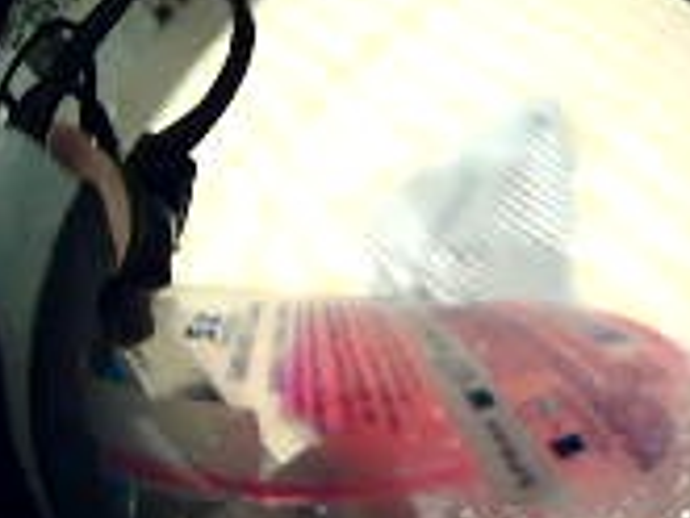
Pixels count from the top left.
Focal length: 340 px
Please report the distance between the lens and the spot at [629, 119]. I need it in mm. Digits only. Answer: 261
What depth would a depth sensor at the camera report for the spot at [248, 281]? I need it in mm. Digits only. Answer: 442
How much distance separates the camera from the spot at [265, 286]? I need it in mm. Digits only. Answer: 428
